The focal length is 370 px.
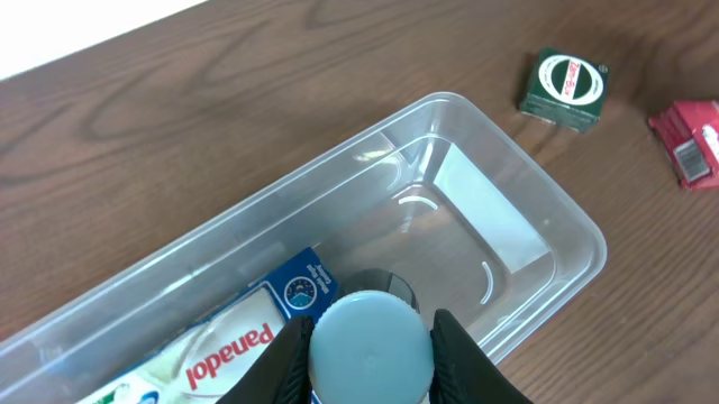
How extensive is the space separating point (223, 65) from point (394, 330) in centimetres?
34.8

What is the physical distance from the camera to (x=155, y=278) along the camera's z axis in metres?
0.185

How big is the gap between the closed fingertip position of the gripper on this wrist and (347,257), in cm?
18.2

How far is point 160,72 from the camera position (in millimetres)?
352

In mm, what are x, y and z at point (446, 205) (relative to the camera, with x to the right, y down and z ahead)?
(68, 2, 294)

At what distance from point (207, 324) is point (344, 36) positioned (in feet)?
0.987

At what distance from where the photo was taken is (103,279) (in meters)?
0.270

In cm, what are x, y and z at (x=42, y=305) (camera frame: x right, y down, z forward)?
(-23.2, 7.5, 26.2)

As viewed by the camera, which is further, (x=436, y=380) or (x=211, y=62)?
(x=211, y=62)

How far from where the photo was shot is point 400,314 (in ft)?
0.287

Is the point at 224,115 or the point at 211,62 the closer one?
the point at 224,115

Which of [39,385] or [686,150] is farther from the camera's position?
[686,150]

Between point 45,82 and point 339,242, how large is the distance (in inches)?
12.93

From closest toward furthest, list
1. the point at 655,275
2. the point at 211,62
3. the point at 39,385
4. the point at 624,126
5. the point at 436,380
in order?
1. the point at 436,380
2. the point at 39,385
3. the point at 655,275
4. the point at 624,126
5. the point at 211,62

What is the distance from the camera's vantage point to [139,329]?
210mm

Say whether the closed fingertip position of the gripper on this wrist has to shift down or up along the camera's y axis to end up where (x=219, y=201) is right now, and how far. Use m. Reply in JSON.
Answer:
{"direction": "up", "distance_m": 0.035}

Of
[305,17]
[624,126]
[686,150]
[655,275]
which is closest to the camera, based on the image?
[655,275]

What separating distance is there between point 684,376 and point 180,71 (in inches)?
18.80

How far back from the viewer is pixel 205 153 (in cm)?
31.5

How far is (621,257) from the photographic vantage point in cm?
27.8

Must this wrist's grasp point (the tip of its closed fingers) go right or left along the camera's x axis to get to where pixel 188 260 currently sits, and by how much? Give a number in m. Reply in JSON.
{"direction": "left", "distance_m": 0.091}

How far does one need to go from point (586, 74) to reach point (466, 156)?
0.191m

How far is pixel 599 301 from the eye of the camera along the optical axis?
26.5 centimetres

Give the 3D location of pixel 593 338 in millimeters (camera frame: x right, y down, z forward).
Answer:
(163, 95, 254)

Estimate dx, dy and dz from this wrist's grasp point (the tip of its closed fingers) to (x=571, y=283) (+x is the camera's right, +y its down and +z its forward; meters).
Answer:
(0.104, 0.006, 0.084)

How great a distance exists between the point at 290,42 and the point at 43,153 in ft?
0.800

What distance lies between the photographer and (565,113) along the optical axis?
0.314 m
